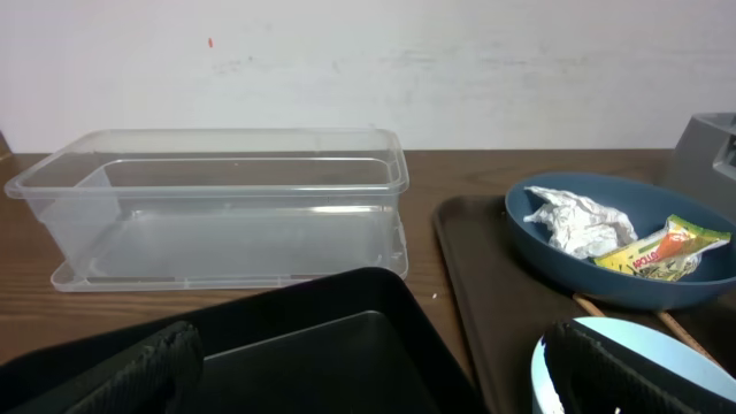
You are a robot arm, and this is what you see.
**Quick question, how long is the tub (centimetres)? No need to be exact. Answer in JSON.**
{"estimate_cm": 29}

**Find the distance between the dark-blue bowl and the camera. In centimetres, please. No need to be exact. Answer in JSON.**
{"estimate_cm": 29}

